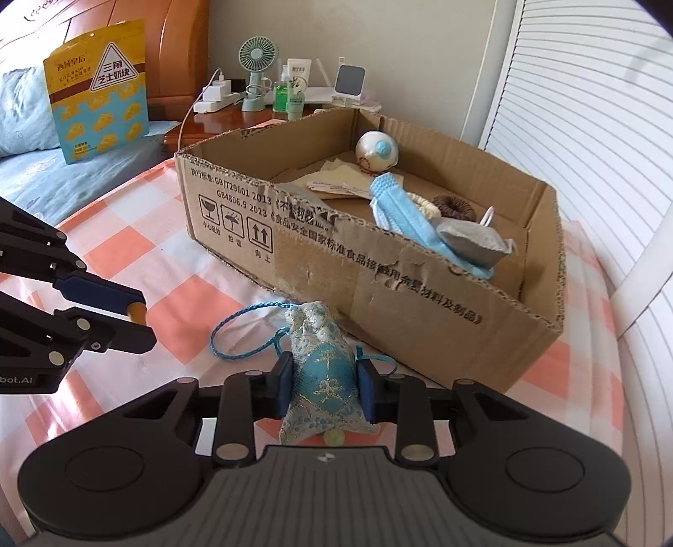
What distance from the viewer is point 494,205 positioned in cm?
30.9

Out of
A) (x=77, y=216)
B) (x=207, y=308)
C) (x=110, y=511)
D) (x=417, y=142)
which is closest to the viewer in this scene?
(x=110, y=511)

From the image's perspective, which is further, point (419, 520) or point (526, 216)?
point (526, 216)

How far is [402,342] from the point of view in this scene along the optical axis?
6.28 inches

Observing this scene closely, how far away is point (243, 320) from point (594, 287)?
360 millimetres

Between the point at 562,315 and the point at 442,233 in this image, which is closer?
the point at 562,315

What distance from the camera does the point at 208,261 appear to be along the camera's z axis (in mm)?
228

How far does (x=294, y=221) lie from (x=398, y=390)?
0.098m

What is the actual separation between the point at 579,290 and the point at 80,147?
0.944 meters

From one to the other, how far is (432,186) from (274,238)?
238 millimetres

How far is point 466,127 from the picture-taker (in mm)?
819

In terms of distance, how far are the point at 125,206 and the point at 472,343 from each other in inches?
13.03

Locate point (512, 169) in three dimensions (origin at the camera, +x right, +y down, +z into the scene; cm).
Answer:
(20.1, -12.8, 27.4)

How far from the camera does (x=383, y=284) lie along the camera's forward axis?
146mm

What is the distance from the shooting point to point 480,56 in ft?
2.141

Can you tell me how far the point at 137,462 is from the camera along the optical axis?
0.045 meters

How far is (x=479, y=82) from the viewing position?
706mm

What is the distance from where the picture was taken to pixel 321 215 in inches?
5.69

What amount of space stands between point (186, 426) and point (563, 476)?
85mm

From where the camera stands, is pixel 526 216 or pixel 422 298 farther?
pixel 526 216

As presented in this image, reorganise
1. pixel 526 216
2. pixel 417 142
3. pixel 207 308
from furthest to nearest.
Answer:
pixel 417 142
pixel 526 216
pixel 207 308

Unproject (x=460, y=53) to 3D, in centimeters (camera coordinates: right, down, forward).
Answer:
(39.9, -69.4, 66.5)

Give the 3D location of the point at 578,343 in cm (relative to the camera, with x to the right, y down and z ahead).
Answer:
(21.2, 4.6, 19.5)
